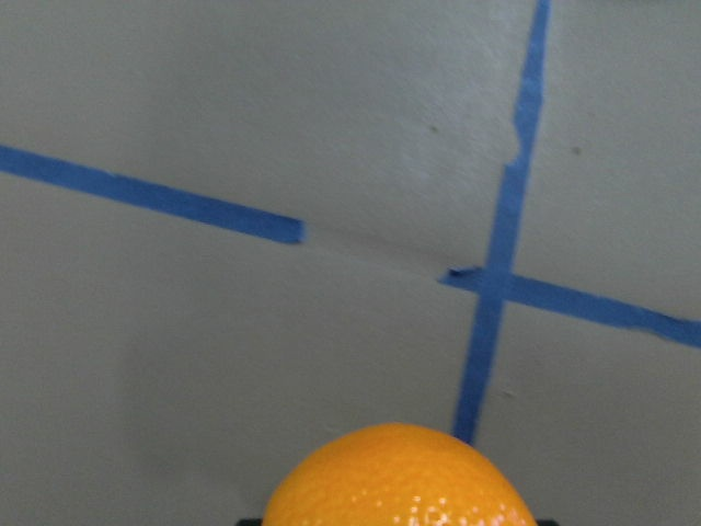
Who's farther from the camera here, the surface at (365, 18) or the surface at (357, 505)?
surface at (365, 18)
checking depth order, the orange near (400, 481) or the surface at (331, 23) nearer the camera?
orange near (400, 481)
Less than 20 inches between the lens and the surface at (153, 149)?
yes
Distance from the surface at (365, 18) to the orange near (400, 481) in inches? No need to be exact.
7
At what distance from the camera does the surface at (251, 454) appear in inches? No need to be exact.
7
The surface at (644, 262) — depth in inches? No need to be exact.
7
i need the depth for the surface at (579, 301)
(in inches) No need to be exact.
7
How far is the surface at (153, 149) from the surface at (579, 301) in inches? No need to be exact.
7
